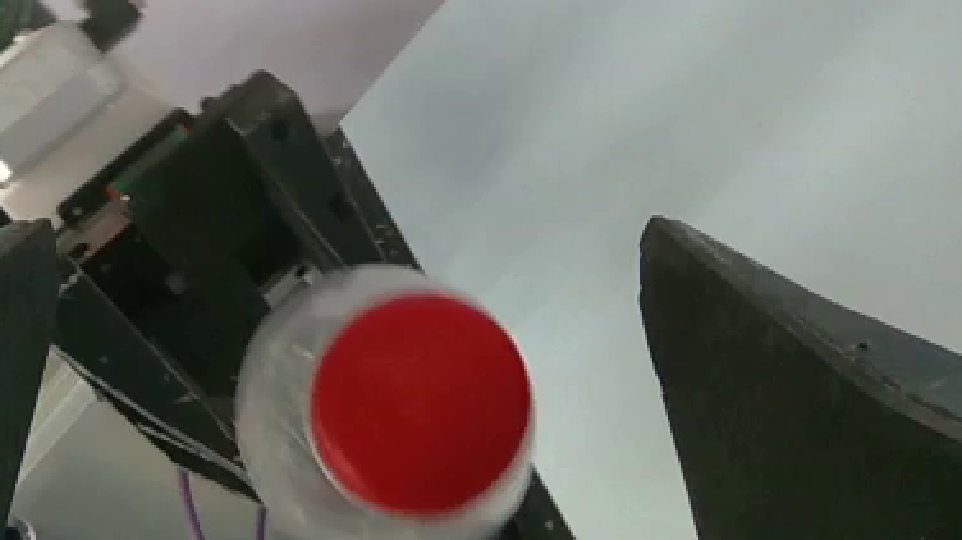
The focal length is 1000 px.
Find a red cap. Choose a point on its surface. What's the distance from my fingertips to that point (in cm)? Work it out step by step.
Where the fingertips would meet: pixel (346, 240), depth: about 14.9 cm
Red cap: pixel (420, 400), depth: about 14.3 cm
Ahead = object depth - fingertip depth = 14.3 - 14.9 = -0.6 cm
Right of the fingertips: about 1.1 cm
Down from the fingertips: about 2.2 cm
Distance = sqrt(ahead^2 + right^2 + down^2) = sqrt((-0.6)^2 + 1.1^2 + 2.2^2) = 2.5 cm
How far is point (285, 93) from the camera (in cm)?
31.1
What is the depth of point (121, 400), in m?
0.314
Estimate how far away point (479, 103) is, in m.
0.731
